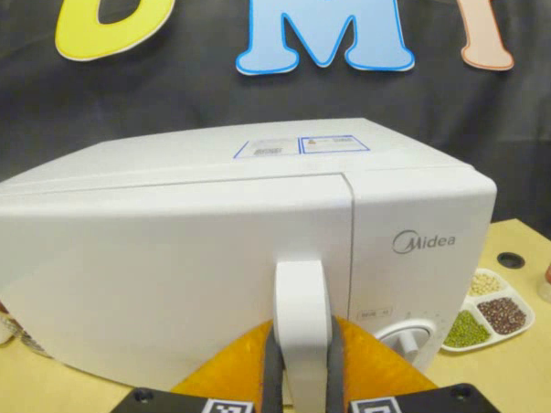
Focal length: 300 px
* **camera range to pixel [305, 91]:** 52.8 centimeters.
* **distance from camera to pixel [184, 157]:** 19.7 centimeters.
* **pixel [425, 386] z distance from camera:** 7.7 centimeters.
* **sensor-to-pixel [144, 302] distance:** 15.2 centimeters.
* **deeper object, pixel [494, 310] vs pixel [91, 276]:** Pixel [494, 310].
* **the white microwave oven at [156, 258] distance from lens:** 13.7 centimeters.
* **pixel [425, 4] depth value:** 44.0 centimeters.
